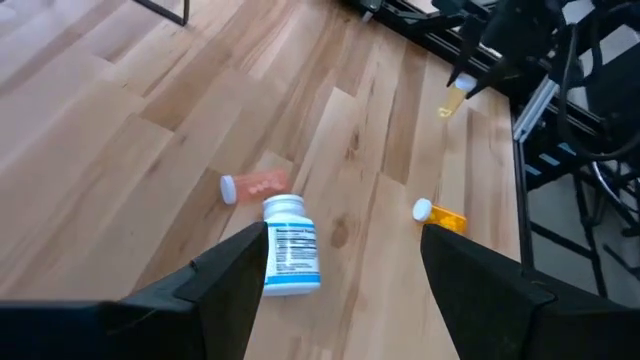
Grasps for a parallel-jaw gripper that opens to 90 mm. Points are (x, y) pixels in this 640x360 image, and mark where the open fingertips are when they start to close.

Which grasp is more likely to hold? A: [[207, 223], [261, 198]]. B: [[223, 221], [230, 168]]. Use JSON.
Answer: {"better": "B", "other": "slips"}

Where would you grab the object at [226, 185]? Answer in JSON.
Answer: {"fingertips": [[211, 196], [242, 190]]}

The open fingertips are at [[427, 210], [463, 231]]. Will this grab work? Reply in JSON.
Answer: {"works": false, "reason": "finger_hits_object"}

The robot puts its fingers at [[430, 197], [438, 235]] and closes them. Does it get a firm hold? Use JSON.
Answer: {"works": true}

